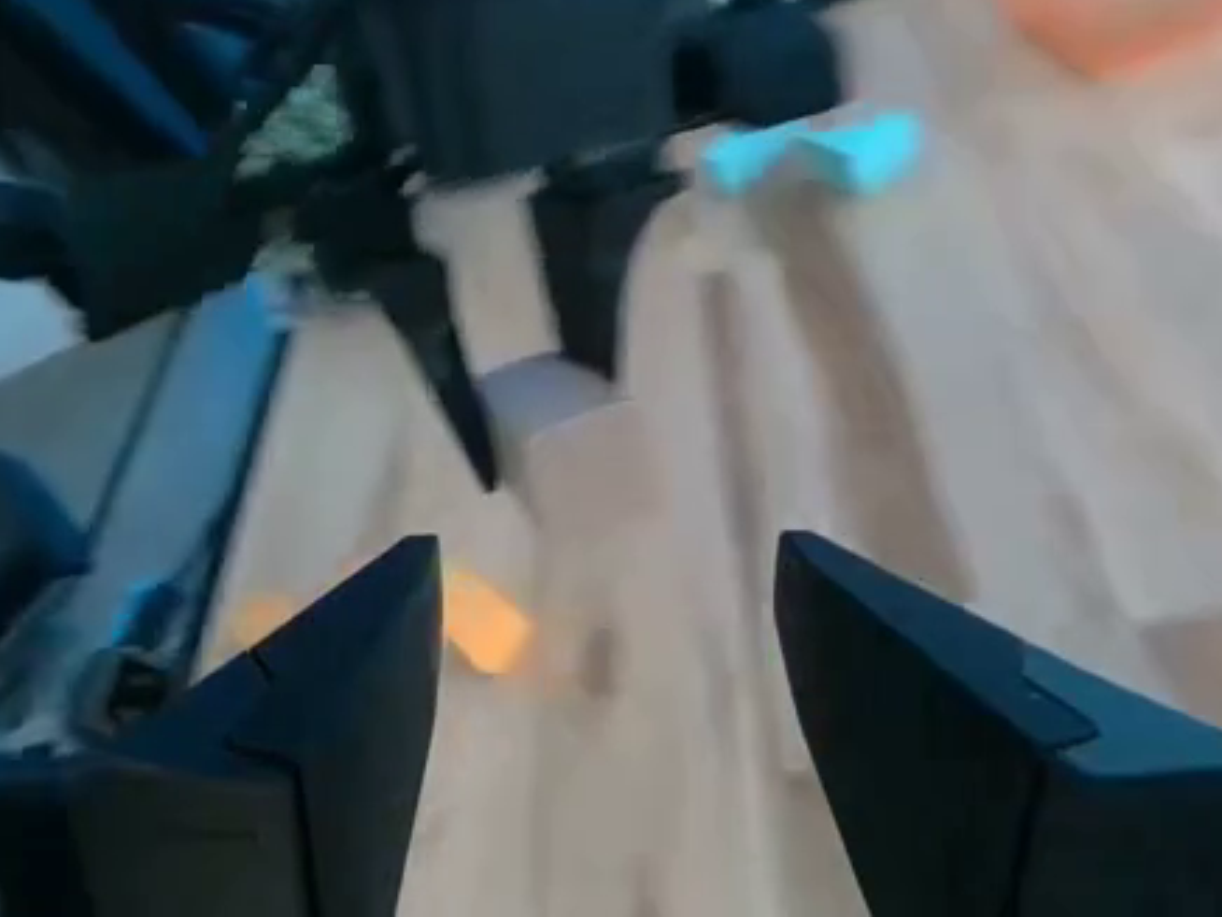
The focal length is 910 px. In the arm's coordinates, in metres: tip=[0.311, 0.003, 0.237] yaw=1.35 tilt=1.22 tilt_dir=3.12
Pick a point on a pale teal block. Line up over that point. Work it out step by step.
Pale teal block: at (861, 155)
Where the gripper would land: below the picture
Offset right in the picture ≈ 0.079 m
Offset up in the picture ≈ 0.378 m
Picture right, in the arm's axes = (cos(yaw), sin(yaw)) = (cos(1.35), sin(1.35)) = (0.219, 0.976)
Picture up, in the arm's axes = (-sin(yaw), cos(yaw)) = (-0.976, 0.219)
Move = offset right × picture right + offset up × picture up = 0.079 × (0.219, 0.976) + 0.378 × (-0.976, 0.219) = (-0.352, 0.160) m
Goal = tip + move = (0.311, 0.003) + (-0.352, 0.160) = (-0.041, 0.163) m
Distance to move = √((-0.352)² + 0.160²) = 0.387 m
Lined up before moving (within 0.02 m)? 0.387 ≥ 0.02, so no
